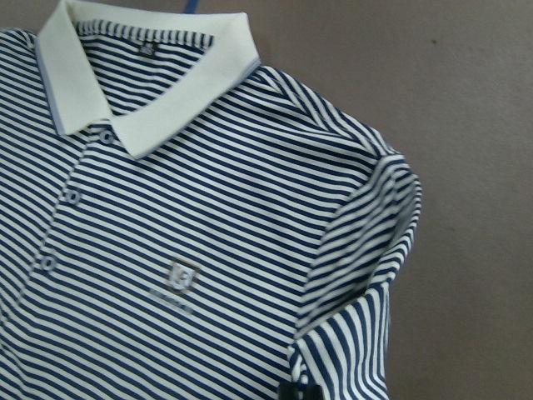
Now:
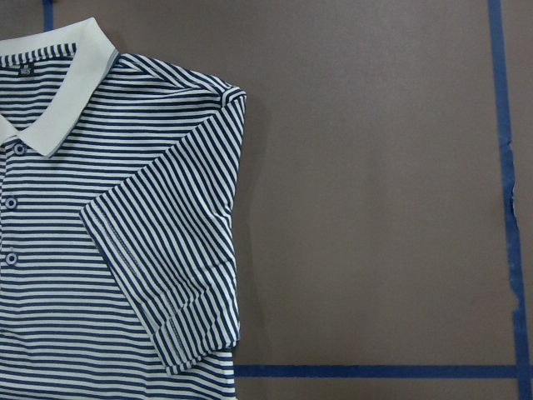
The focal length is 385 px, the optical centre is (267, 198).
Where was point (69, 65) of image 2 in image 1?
[197, 59]
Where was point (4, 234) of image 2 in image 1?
[51, 230]
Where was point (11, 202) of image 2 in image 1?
[73, 196]
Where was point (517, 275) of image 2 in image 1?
out of view
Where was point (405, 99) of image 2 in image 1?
out of view
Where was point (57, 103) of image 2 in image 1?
[168, 99]
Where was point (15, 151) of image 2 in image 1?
[101, 137]
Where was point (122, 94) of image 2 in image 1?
[248, 114]
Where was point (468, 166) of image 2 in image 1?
out of view
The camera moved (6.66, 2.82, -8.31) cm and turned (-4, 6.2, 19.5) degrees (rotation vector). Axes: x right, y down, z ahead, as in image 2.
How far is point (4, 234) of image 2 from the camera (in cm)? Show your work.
Same point in image 1: (51, 230)
Lens distortion: small
Corrected for the turn = (51, 230) rotated by (4, -6.2, -19.5) degrees = (16, 286)
Shift in y = 286 - 234 = 52 px
Pixels from centre = 286 - 198 = 88 px
Depth = (focal length * move down - pixels from centre * move ahead) / shift = (385 * 2.82 - 88 * (-8.31)) / 52 = (1085.7 - (-731.28)) / 52 = 1816.98 / 52 = 34.9 cm
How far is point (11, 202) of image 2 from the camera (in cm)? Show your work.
Same point in image 1: (73, 196)
Lens distortion: small
Corrected for the turn = (73, 196) rotated by (4, -6.2, -19.5) degrees = (26, 245)
Shift in y = 245 - 202 = 43 px
Pixels from centre = 245 - 198 = 47 px
Depth = (focal length * move down - pixels from centre * move ahead) / shift = (385 * 2.82 - 47 * (-8.31)) / 43 = (1085.7 - (-390.57)) / 43 = 1476.27 / 43 = 34.3 cm
